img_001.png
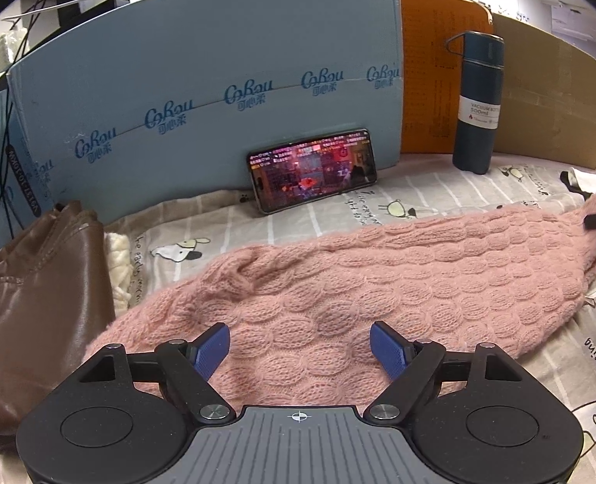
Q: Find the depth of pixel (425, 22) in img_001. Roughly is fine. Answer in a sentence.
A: The z-distance from the camera to pixel (425, 22) in img_001 is 309 mm.
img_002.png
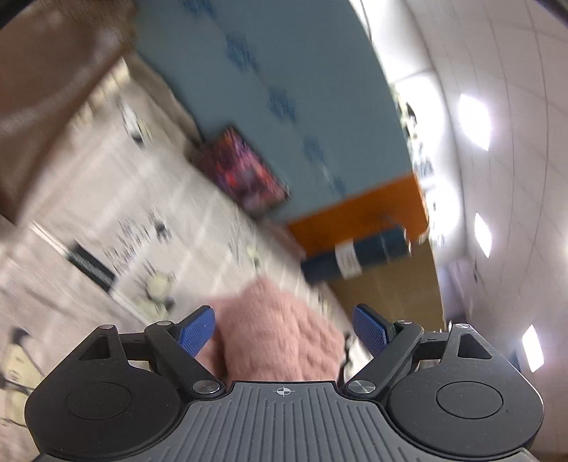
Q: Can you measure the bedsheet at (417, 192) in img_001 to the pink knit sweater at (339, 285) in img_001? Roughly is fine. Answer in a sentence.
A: The distance from the bedsheet at (417, 192) in img_001 to the pink knit sweater at (339, 285) in img_001 is 237 mm.
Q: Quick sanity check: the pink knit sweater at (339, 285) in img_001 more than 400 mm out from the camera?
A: no
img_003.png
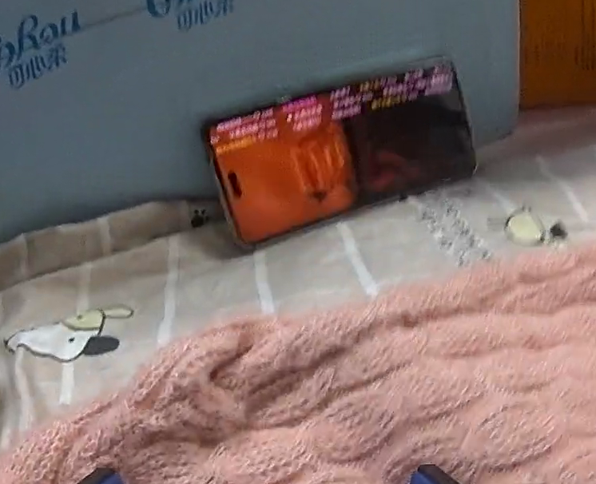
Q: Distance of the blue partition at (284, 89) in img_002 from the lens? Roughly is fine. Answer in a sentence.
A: The camera is separated from the blue partition at (284, 89) in img_002 by 279 mm.
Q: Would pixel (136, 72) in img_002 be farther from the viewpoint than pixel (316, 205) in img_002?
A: no
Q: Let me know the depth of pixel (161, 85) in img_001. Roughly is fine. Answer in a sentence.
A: Measured from the camera, pixel (161, 85) in img_001 is 236 mm away.
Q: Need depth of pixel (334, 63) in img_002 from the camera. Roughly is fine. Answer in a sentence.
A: The depth of pixel (334, 63) in img_002 is 254 mm.
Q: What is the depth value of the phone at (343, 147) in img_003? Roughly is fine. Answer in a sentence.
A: The phone at (343, 147) in img_003 lies at roughly 330 mm from the camera.
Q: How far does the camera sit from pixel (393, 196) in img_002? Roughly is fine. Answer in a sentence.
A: Relative to the camera, pixel (393, 196) in img_002 sits at a depth of 489 mm.
